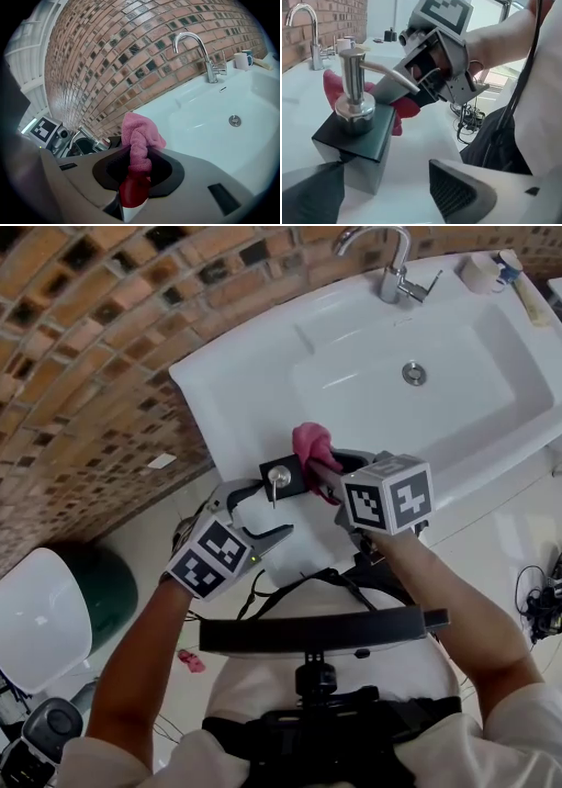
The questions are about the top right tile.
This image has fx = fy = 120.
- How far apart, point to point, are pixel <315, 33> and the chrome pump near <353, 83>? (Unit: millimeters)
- 490 millimeters.
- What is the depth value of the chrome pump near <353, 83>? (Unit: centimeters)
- 6.9 centimeters.
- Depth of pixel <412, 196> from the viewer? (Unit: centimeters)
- 17.3 centimeters.
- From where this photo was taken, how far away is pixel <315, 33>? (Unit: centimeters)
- 28.3 centimeters.
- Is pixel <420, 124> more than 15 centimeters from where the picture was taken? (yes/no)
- Yes.
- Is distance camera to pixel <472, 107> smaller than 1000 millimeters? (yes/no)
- No.
